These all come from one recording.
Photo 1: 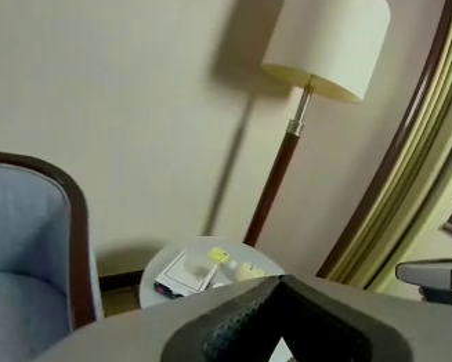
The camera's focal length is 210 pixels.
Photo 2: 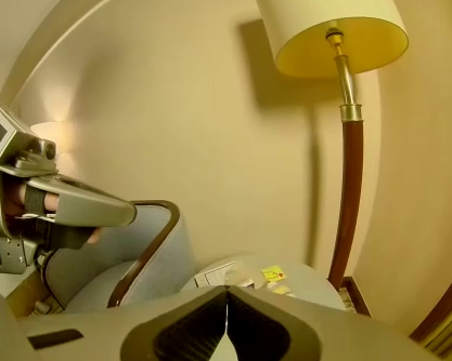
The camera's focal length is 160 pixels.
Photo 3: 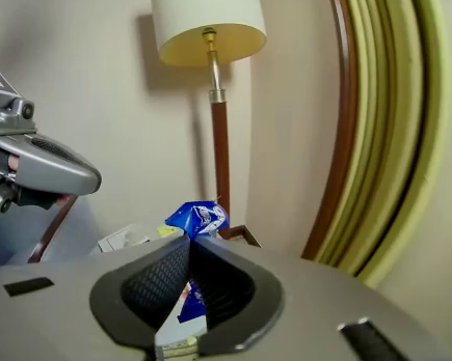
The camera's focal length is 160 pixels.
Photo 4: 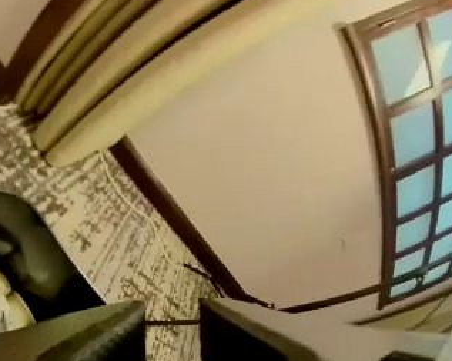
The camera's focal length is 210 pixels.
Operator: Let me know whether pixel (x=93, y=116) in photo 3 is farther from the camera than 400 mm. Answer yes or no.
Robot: yes
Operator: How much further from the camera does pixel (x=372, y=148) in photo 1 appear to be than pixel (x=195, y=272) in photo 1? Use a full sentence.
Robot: Compared with pixel (x=195, y=272) in photo 1, pixel (x=372, y=148) in photo 1 is farther from the lens by 168 mm.
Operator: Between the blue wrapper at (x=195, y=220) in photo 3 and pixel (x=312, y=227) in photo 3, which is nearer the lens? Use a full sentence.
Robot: Between pixel (x=312, y=227) in photo 3 and the blue wrapper at (x=195, y=220) in photo 3, the one that comes first in depth is the blue wrapper at (x=195, y=220) in photo 3.
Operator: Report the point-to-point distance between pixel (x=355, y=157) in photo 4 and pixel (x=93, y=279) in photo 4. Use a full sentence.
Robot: Measured in 3D, the distance from pixel (x=355, y=157) in photo 4 to pixel (x=93, y=279) in photo 4 is 994 mm.
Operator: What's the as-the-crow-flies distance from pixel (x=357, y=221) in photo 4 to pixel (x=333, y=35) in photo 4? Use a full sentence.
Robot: The segment joining pixel (x=357, y=221) in photo 4 and pixel (x=333, y=35) in photo 4 has a length of 762 mm.
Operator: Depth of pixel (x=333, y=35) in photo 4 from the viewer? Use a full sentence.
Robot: Pixel (x=333, y=35) in photo 4 appears at a camera distance of 591 mm.
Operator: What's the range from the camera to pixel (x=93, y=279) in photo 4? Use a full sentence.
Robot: The image puts pixel (x=93, y=279) in photo 4 at a depth of 511 mm.
